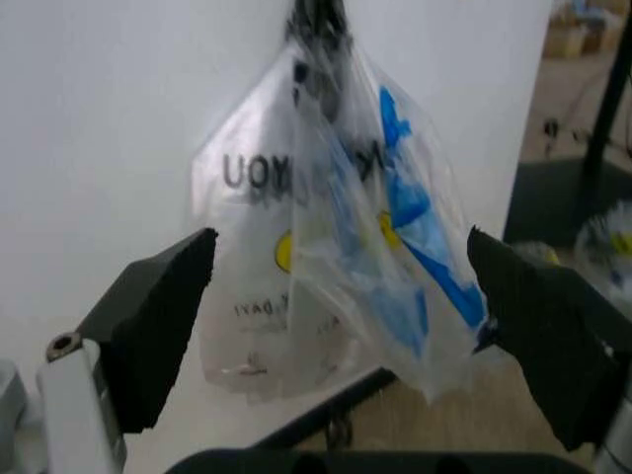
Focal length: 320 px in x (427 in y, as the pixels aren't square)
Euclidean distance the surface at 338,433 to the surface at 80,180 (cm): 56
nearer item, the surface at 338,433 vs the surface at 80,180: surface at 80,180
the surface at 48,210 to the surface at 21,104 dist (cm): 8
